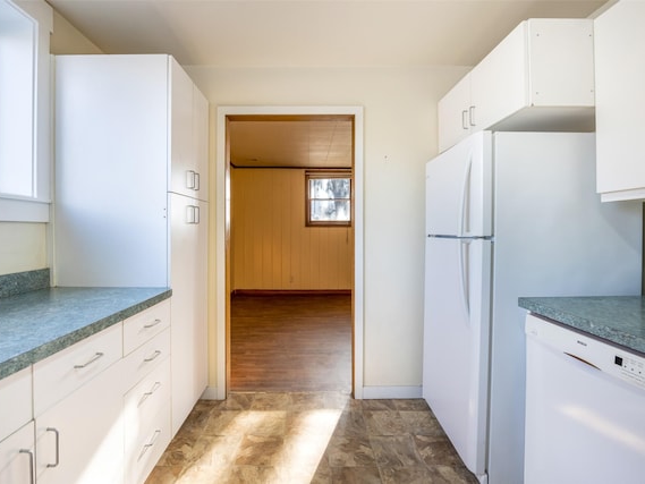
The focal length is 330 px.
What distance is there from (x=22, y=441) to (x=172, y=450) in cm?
118

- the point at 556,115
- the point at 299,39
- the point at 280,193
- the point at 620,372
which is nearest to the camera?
the point at 620,372

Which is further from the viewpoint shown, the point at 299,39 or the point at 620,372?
the point at 299,39

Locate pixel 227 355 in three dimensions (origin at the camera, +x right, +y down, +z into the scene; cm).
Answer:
(-70, 83, 242)

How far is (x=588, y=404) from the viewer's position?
1.07m

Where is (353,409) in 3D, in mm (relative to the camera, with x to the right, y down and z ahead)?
(203, 1143, 2289)

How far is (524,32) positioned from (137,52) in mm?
2236

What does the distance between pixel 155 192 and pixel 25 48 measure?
0.87 metres

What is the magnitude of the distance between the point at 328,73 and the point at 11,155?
1915 mm

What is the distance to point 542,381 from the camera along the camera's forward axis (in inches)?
49.6

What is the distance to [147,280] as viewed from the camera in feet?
5.60

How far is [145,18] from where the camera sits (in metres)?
1.81

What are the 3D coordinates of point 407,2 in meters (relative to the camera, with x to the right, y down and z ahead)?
(0.43, -1.22, 1.73)

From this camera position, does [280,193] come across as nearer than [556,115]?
No

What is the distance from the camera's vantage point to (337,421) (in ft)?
7.08

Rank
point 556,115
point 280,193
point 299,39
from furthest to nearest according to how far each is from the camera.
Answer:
point 280,193
point 299,39
point 556,115

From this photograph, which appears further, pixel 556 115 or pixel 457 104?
pixel 457 104

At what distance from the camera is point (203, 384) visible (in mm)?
2303

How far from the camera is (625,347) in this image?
38.2 inches

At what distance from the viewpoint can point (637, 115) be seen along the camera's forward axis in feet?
4.11

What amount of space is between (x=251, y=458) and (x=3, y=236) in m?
1.61

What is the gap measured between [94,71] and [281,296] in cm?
484

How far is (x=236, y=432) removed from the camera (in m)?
2.01
